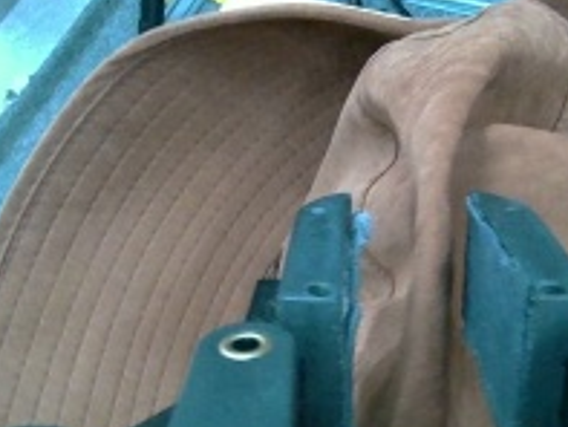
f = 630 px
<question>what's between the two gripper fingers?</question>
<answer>A fold of the brown fabric hat is between the fingers.</answer>
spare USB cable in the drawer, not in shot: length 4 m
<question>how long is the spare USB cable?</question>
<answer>4 m</answer>
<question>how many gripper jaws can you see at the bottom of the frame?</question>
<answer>Two gripper jaws are visible.</answer>
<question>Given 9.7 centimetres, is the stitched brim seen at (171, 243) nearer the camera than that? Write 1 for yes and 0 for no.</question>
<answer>0</answer>
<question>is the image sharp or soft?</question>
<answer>It's soft and low-res, with fine detail a bit blurred.</answer>
